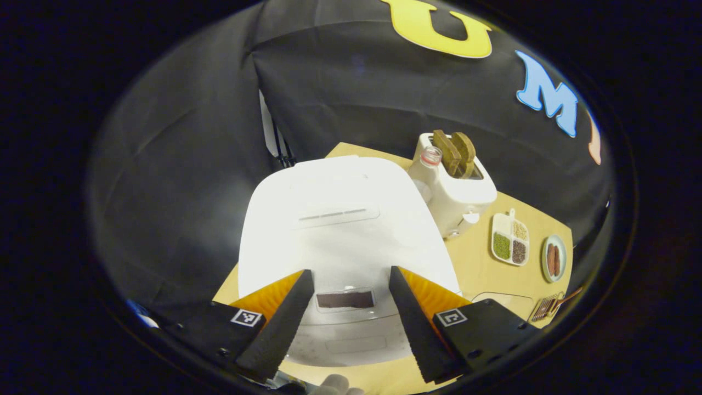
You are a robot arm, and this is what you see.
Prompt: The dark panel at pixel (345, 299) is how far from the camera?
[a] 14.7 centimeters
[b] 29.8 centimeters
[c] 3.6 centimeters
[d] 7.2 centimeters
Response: a

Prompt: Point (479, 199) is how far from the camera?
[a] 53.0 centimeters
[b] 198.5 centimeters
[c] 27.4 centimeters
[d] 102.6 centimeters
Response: c

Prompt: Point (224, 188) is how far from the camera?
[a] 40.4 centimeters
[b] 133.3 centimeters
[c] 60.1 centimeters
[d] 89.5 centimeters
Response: c

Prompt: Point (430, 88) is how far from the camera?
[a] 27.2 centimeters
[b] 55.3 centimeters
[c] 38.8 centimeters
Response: c

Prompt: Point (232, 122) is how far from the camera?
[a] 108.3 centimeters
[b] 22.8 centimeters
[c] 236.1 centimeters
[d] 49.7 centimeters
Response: d

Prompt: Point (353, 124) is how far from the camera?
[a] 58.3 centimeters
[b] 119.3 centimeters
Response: a

